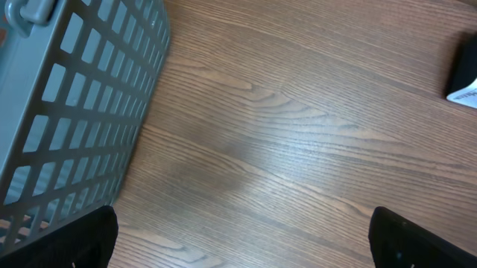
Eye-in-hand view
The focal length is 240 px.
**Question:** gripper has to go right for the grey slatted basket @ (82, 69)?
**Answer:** no

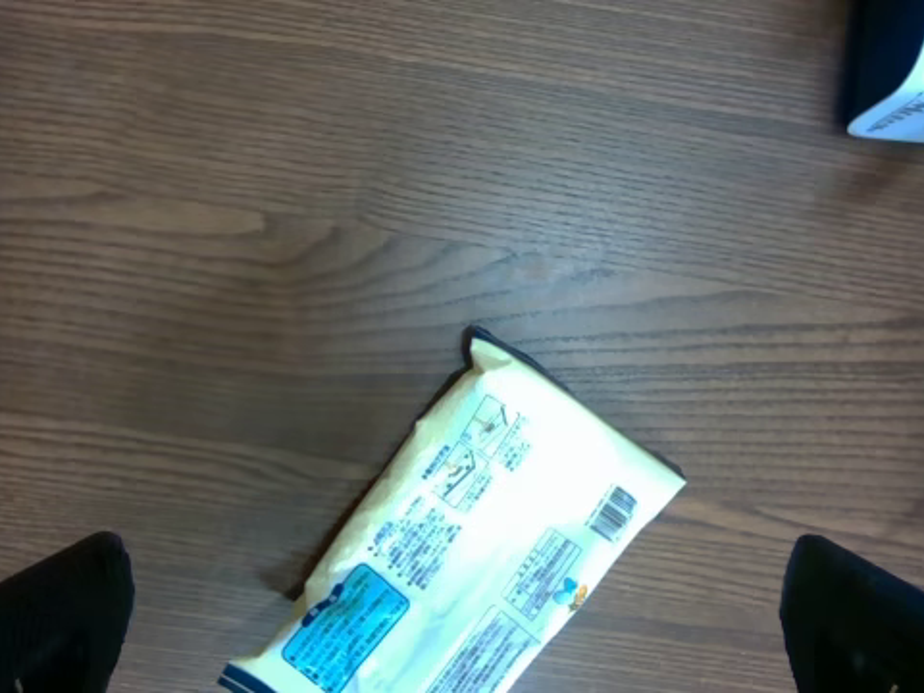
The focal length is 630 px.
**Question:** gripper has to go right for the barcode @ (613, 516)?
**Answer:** yes

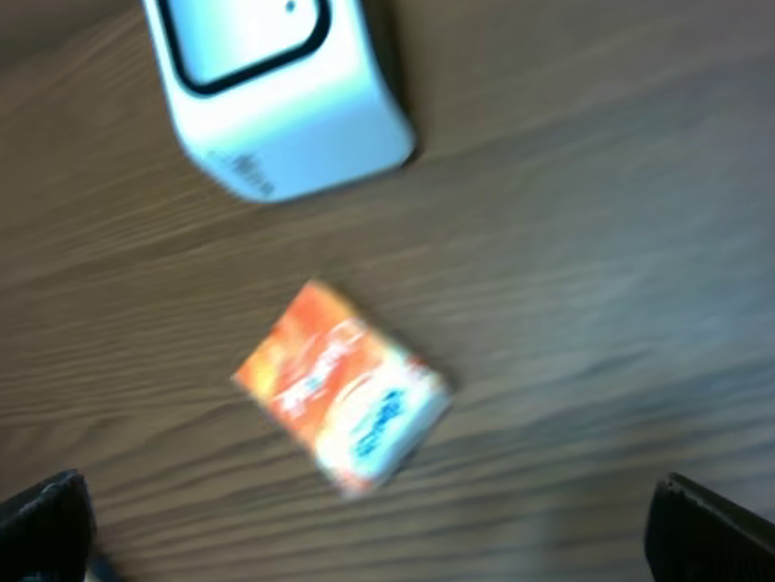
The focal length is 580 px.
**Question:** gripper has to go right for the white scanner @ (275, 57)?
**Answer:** no

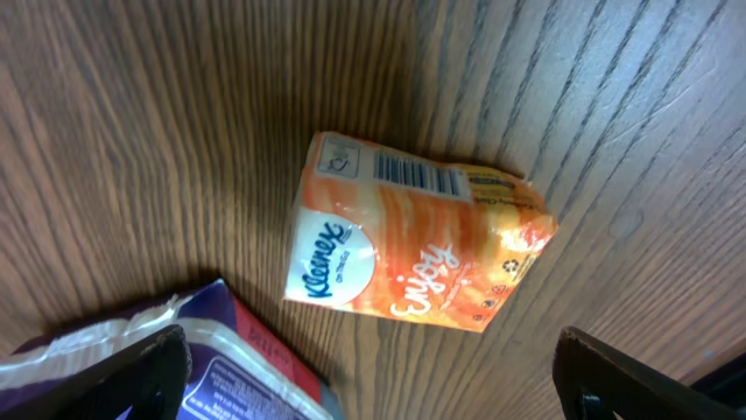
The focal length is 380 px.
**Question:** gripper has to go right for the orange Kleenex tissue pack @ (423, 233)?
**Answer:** yes

